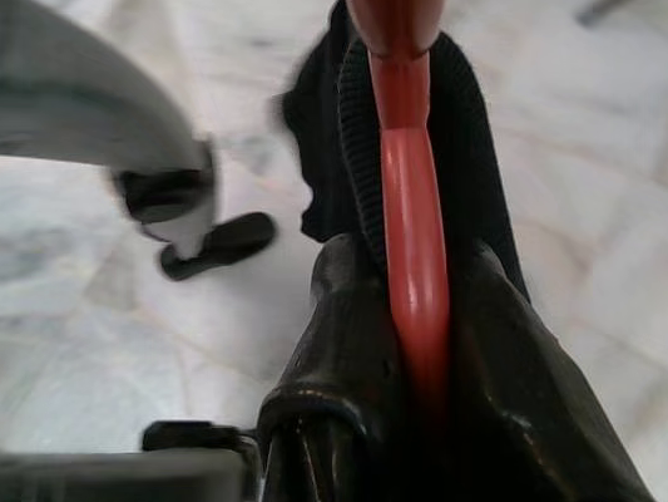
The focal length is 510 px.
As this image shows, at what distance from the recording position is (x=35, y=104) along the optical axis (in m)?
0.263

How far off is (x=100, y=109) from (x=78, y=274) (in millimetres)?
608

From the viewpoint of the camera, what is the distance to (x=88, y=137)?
306mm

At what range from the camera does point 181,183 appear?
0.433 meters

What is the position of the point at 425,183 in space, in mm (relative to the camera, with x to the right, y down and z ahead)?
(14, -10, 74)

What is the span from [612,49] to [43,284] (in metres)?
1.041

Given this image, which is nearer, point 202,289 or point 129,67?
point 129,67

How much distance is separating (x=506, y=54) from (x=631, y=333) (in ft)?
1.662

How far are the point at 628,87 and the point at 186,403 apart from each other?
2.911 feet

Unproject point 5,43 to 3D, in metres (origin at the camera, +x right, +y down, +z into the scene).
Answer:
(-0.153, -0.097, 0.236)

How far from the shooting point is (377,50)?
70mm

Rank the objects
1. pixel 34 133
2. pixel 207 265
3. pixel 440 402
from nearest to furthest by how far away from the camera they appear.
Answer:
pixel 440 402 → pixel 34 133 → pixel 207 265

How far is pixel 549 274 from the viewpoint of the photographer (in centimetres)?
78.2

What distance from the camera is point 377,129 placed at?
9.1 centimetres

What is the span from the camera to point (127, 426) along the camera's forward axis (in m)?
0.756

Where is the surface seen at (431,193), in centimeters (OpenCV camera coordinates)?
(1.5, -0.9, 7.4)

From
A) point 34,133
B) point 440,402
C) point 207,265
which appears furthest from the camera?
point 207,265

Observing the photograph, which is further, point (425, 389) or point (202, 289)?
point (202, 289)

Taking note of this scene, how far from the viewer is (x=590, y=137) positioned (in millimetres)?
830

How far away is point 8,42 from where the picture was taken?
237 mm

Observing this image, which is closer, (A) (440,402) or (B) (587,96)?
(A) (440,402)

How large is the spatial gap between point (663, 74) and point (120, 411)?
103.9 cm

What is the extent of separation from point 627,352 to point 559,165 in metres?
0.310
